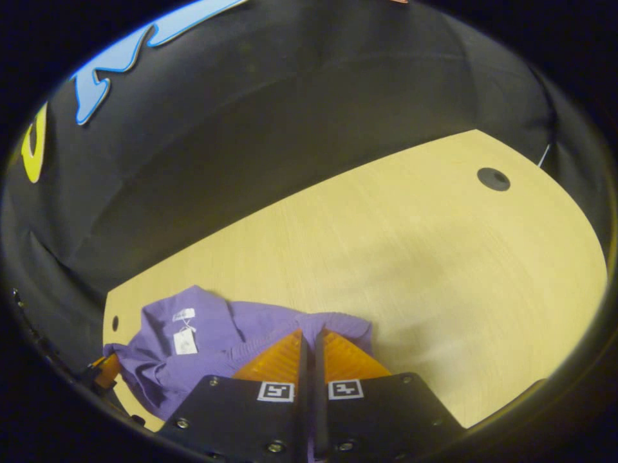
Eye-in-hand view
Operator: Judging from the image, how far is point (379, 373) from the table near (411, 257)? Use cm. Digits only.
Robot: 15.2
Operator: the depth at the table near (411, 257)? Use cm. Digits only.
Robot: 19.8
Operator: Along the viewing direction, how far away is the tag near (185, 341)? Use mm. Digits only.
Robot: 212
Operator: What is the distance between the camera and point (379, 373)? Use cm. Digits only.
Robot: 7.3
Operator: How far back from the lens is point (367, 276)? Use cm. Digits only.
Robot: 20.4
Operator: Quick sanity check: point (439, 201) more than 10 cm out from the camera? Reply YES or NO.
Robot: YES
